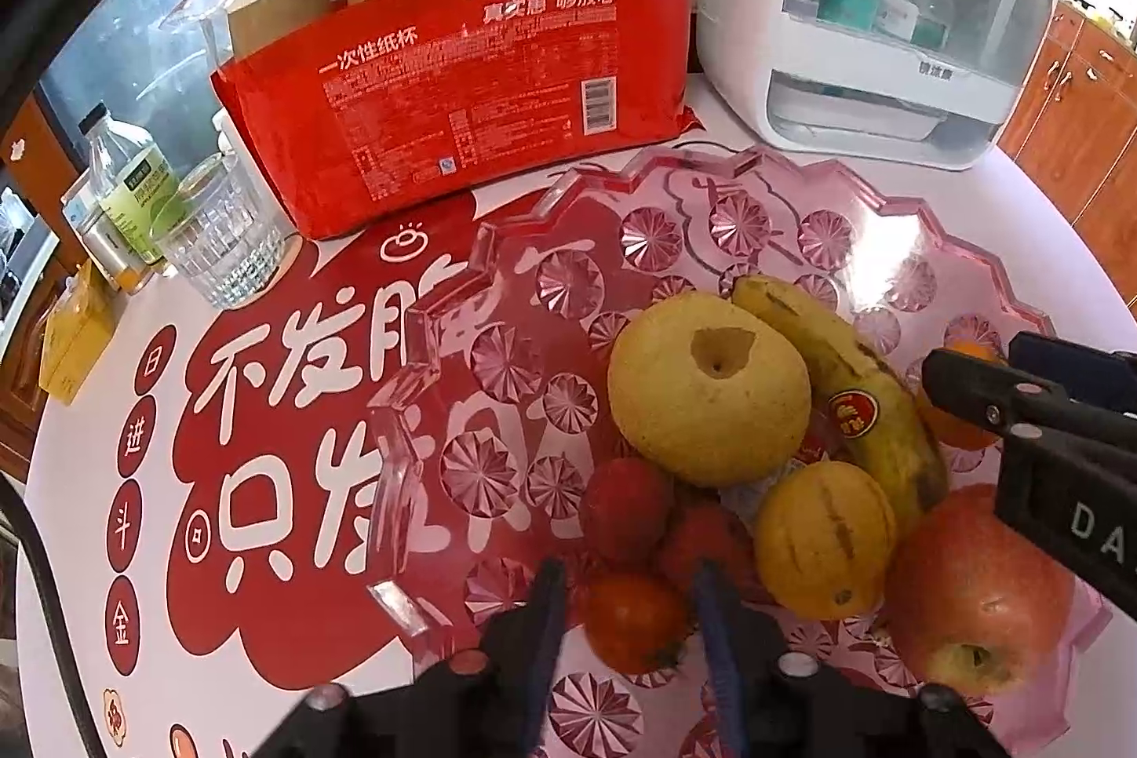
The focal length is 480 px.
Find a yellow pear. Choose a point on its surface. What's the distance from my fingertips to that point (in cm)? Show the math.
Where the fingertips would meet: pixel (624, 577), depth ≈ 13.1 cm
Yellow pear: pixel (705, 391), depth ≈ 14.2 cm
Ahead = object depth − fingertip depth = 14.2 − 13.1 = 1.1 cm
Right of the fingertips ≈ 2.4 cm
Down from the fingertips ≈ -5.3 cm
Total distance = √(ahead² + right² + down²) = √(1.1² + 2.4² + (-5.3)²) = 5.9 cm
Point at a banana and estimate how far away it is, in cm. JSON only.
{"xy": [854, 391], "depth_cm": 16.4}
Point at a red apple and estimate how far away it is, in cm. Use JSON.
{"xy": [972, 595], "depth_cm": 9.8}
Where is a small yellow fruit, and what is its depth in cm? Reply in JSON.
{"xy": [823, 541], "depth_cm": 13.1}
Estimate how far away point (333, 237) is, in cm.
26.2
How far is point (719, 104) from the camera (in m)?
0.31
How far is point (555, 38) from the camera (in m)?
0.19
